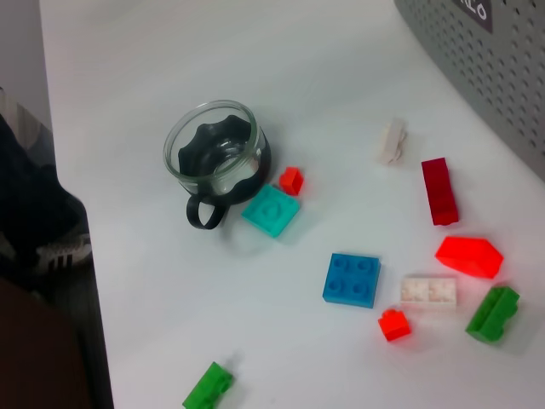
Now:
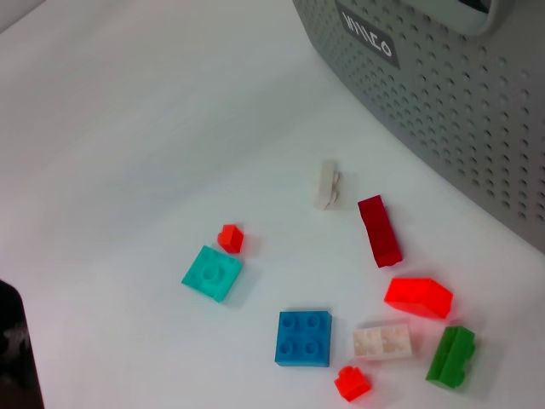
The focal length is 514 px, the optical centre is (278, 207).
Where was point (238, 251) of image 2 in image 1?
[296, 193]
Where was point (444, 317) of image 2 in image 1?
[491, 277]
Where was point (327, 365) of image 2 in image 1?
[371, 306]
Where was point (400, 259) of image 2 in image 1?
[456, 220]
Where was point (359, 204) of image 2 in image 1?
[423, 163]
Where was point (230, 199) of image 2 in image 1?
[295, 145]
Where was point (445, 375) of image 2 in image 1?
[486, 329]
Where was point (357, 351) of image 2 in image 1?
[402, 297]
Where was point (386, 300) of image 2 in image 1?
[437, 255]
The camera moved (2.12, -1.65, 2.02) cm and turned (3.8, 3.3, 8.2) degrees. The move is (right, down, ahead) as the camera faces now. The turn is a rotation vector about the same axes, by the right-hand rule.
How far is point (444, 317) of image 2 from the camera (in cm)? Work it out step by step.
Match in image 1: (491, 277)
Lens distortion: small
Without the rotation = (491, 277) rotated by (-3.8, -3.3, -8.2) degrees = (469, 281)
Shift in y = 281 - 317 = -36 px
Pixels from centre = 281 - 207 = 74 px
Depth = (focal length * move down - pixels from centre * move ahead) / shift = (514 * (-1.65) - 74 * 2.02) / (-36) = (-848.1 - 149.48) / (-36) = -997.58 / (-36) = 27.7 cm
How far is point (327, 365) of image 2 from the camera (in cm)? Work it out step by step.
Match in image 1: (371, 306)
Lens distortion: small
Without the rotation = (371, 306) rotated by (-3.8, -3.3, -8.2) degrees = (358, 328)
Shift in y = 328 - 365 = -37 px
Pixels from centre = 328 - 207 = 121 px
Depth = (focal length * move down - pixels from centre * move ahead) / shift = (514 * (-1.65) - 121 * 2.02) / (-37) = (-848.1 - 244.42) / (-37) = -1092.52 / (-37) = 29.5 cm
